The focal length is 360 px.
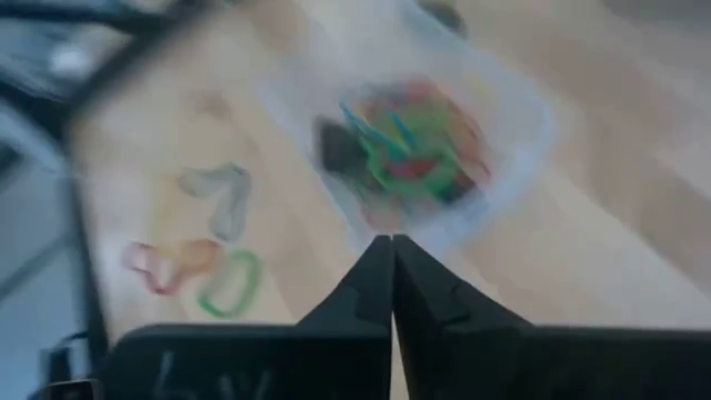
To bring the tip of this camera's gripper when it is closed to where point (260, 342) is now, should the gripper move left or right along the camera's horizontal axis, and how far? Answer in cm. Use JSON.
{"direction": "left", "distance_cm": 1.9}

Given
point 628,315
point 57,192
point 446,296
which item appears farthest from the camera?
point 57,192

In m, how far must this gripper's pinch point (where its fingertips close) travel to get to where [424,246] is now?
0.175

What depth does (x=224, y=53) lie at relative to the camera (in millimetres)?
487

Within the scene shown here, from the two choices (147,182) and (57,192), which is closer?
(147,182)

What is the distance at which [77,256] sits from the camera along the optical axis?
1.413 ft

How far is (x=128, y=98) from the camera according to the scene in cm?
53.6

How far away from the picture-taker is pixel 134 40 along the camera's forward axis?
54.0 centimetres

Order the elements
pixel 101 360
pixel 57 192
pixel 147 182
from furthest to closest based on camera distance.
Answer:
pixel 57 192 > pixel 147 182 > pixel 101 360

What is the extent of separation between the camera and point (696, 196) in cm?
22.7

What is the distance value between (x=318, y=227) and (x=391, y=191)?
7.3 cm

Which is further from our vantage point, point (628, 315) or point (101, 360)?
point (101, 360)

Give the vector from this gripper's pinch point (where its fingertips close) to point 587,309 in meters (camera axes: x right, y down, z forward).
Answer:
(0.137, 0.051, 0.116)

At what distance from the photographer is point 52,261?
0.443 m

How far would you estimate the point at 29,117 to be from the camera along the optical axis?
508 millimetres

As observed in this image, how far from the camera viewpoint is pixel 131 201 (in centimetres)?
43.7

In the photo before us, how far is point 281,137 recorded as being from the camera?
38.4cm

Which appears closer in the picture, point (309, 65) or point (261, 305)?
point (261, 305)

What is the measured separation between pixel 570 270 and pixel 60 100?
0.698m

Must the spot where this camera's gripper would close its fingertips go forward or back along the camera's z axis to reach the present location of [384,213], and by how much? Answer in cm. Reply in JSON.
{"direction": "forward", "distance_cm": 19.1}

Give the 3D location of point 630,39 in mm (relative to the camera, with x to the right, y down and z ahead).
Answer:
(221, -128, 284)

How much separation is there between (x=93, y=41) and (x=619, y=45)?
66.9 centimetres

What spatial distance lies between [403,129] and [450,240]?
4.44 inches

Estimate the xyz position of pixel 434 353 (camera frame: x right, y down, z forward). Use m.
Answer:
(0.015, 0.029, 0.067)

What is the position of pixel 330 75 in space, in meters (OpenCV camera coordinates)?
(-0.025, -0.137, 0.395)

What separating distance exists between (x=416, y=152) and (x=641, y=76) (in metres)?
0.177

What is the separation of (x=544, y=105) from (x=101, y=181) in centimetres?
52.9
